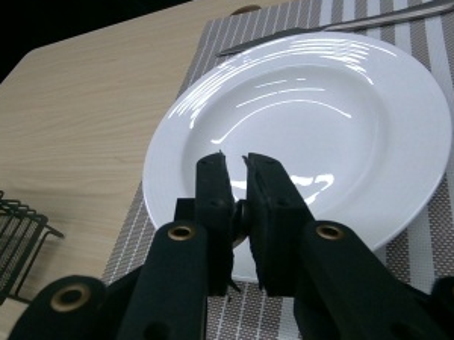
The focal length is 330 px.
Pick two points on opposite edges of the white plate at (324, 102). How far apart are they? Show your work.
Real span ≈ 21.1 cm
Edges: (163, 120), (449, 150)
Span in pixels = √((449 − 163)² + (150 − 120)²) = 288 px
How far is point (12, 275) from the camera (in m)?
0.275
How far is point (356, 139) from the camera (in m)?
0.237
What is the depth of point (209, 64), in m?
0.387
